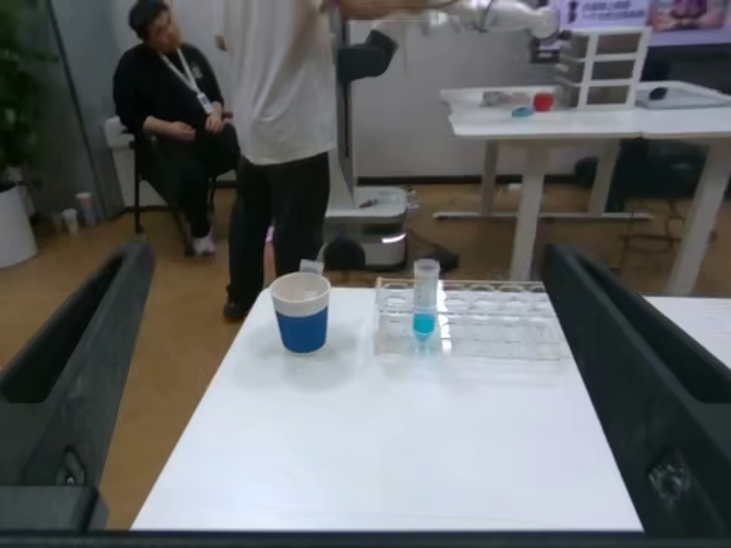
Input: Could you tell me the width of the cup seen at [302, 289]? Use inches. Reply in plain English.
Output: 2.6 inches or so.
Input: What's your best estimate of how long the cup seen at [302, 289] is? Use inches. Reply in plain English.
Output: About 4.2 inches, I think.
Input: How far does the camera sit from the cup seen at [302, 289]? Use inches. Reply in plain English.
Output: It's 25.6 inches away.
